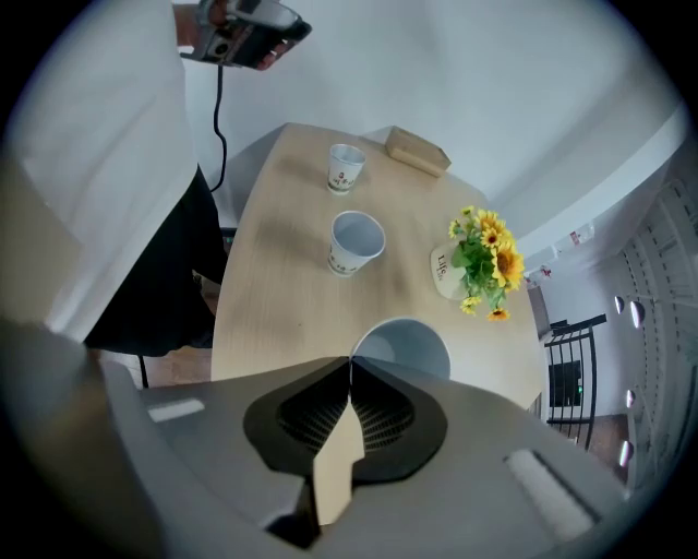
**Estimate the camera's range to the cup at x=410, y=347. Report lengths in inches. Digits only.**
5.1

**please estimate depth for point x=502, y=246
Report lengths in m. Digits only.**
0.201

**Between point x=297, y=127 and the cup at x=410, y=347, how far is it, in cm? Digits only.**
67.8

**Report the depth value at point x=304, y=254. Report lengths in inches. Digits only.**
10.6

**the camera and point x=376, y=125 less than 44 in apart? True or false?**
True.

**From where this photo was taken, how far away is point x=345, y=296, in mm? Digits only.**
265

